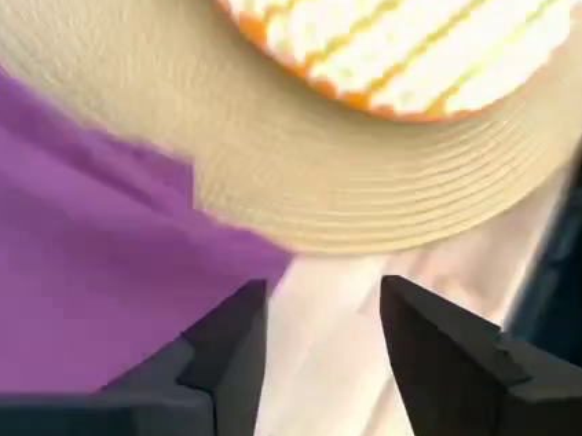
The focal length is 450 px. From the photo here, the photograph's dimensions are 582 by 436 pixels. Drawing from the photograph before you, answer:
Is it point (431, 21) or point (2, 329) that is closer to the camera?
point (2, 329)

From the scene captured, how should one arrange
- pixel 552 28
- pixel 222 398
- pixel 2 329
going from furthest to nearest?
1. pixel 552 28
2. pixel 2 329
3. pixel 222 398

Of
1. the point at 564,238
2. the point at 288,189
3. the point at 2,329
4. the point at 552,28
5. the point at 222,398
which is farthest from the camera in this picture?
the point at 564,238

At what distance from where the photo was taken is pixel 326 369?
0.692ft

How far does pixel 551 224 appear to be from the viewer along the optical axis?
0.274 metres

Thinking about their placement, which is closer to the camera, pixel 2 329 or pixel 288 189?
pixel 2 329

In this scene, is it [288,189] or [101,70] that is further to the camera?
[288,189]

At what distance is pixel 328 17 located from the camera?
178 millimetres

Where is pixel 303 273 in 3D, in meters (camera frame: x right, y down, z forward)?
(0.005, 0.025, 0.202)

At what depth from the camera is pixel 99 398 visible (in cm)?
3.4

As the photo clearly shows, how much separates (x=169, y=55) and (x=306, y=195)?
8.0 cm

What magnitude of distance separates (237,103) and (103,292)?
90mm

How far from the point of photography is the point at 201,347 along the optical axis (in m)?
0.068

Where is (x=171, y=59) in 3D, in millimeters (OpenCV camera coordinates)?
(-46, -60, 170)

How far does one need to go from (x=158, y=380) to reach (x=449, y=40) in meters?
0.198

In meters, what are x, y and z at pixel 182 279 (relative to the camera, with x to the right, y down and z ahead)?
(-0.044, 0.025, 0.179)

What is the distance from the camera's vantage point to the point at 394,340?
0.095m

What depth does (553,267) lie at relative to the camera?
273 mm

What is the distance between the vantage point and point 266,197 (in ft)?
0.625

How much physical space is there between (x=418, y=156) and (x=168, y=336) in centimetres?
14.5

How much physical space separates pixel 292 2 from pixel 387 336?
0.437 feet

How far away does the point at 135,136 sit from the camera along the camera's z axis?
6.53 inches

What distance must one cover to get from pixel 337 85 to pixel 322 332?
11.0cm
